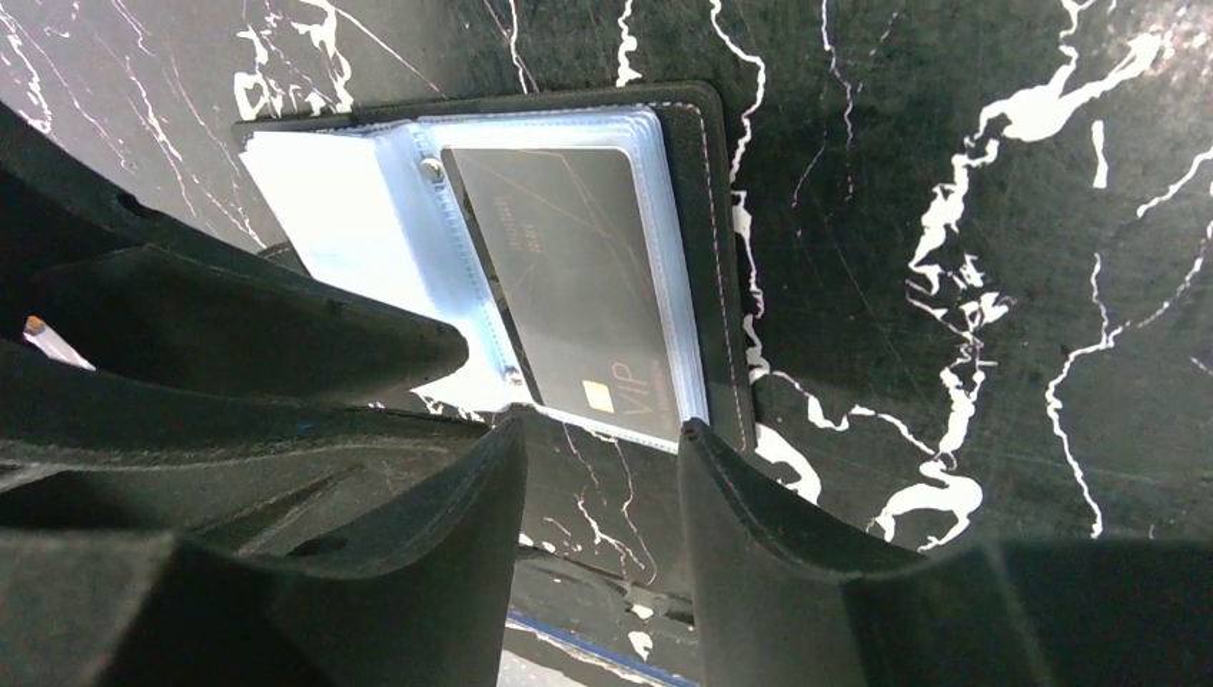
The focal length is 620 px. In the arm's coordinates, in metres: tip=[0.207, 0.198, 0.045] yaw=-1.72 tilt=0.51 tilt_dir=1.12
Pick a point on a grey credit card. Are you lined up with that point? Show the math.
Grey credit card: pixel (545, 199)
Spot straight below the gripper: (637, 374)
Gap right in the image ~ -0.024 m
Gap up in the image ~ 0.045 m
Image right, in the arm's axes = (cos(yaw), sin(yaw)) = (cos(-1.72), sin(-1.72)) = (-0.149, -0.989)
Image up, in the arm's axes = (-sin(yaw), cos(yaw)) = (0.989, -0.149)
Move = gap right * image right + gap up * image up = -0.024 * (-0.149, -0.989) + 0.045 * (0.989, -0.149) = (0.048, 0.017) m
Target = tip + move = (0.207, 0.198) + (0.048, 0.017) = (0.255, 0.215) m
Length of the move = sqrt(0.048**2 + 0.017**2) = 0.051 m
Lined up (within 0.02 m)? 0.051 >= 0.02, so no
